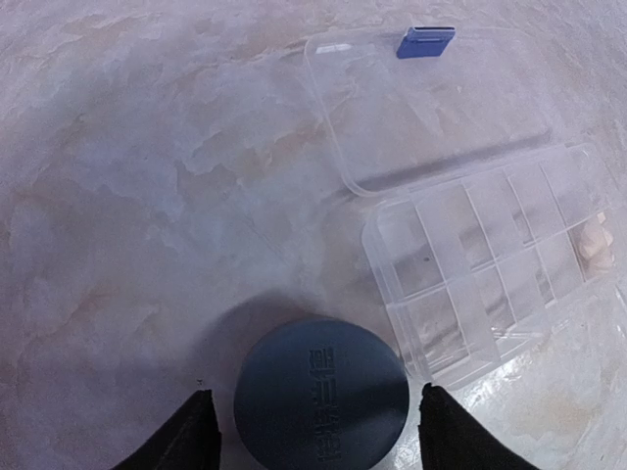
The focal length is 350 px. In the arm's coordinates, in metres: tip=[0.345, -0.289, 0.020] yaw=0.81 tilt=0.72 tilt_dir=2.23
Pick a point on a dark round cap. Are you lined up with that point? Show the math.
Dark round cap: at (323, 391)
Going straight down, the gripper lands at: (318, 406)
Error right in the picture ≈ 0.001 m
Error up in the picture ≈ 0.006 m
Picture right, in the arm's axes = (cos(yaw), sin(yaw)) = (cos(0.81), sin(0.81)) = (0.689, 0.724)
Picture up, in the arm's axes = (-sin(yaw), cos(yaw)) = (-0.724, 0.689)
Move = error right × picture right + error up × picture up = 0.001 × (0.689, 0.724) + 0.006 × (-0.724, 0.689) = (-0.004, 0.005) m
Target = tip + move = (0.345, -0.289) + (-0.004, 0.005) = (0.341, -0.284) m
Length of the move = √((-0.004)² + 0.005²) = 0.006 m
Lined up (within 0.02 m)? 0.006 < 0.02, so yes
